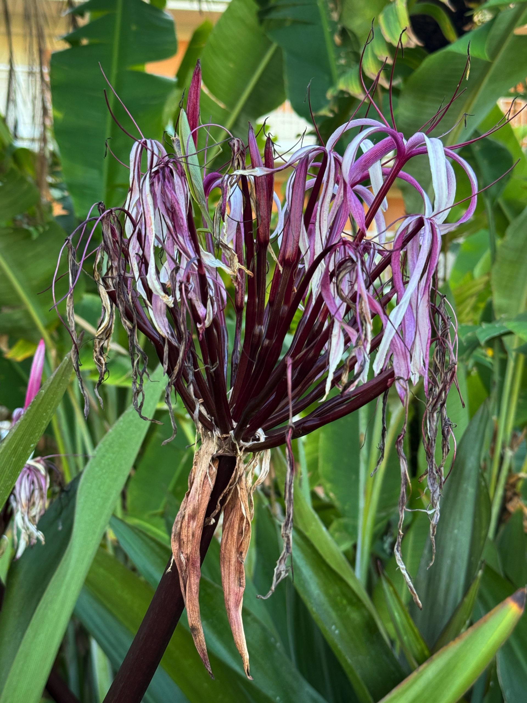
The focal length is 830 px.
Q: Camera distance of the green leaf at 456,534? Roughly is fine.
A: 809 millimeters
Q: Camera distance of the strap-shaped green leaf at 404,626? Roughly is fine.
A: 724 millimeters
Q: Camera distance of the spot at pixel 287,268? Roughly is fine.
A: 480 millimeters
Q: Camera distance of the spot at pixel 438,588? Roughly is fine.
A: 798 millimeters
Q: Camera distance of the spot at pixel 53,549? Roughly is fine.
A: 632 millimeters
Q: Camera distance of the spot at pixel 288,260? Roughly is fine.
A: 479 millimeters
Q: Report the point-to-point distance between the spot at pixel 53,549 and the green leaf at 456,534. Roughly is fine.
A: 391 millimeters
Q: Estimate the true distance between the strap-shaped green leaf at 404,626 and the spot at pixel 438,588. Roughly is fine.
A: 87 millimeters
